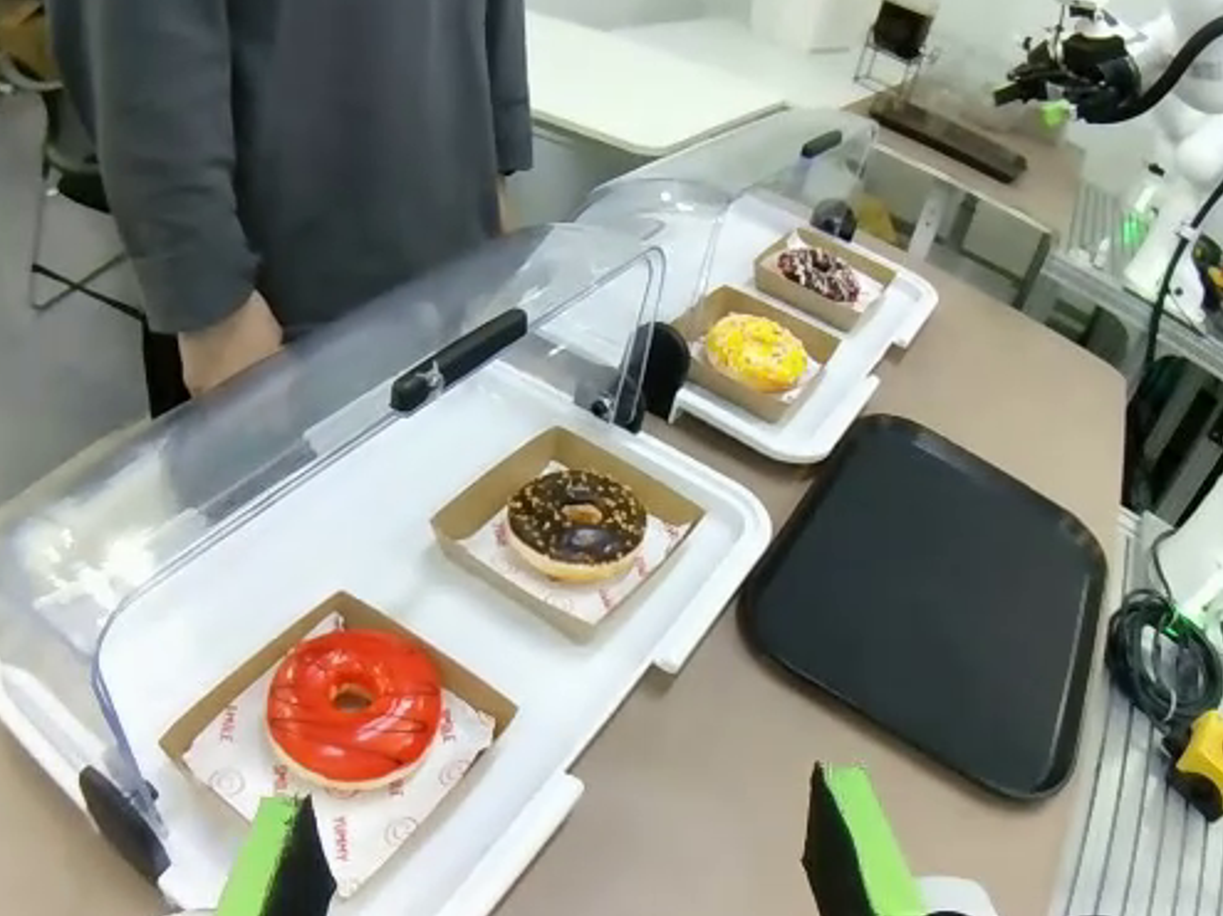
Q: If something is placed just left of the red donut seen at x=357, y=694 in the picture, is it on the side of the red donut seen at x=357, y=694 that faces the chocolate donut seen at x=578, y=521?
A: no
Q: If a sideways scanning beam hits the chocolate donut seen at x=578, y=521 after the red donut seen at x=357, y=694, is it travelling toward the right or left?
A: right
Q: Is the black tray seen at x=924, y=587 less or more of a hazard to an arm working on the right side of the view than to one on the left?
A: more
Q: If the photo were mistakenly rotated 180 degrees and then flipped top-to-bottom, which side of centre would the white tray seen at x=352, y=531 be on, left or right?
A: right
Q: With a dark bar growing down from the image's top, would the red donut seen at x=357, y=694 stay uncovered longer than the chocolate donut seen at x=578, y=521?
A: yes
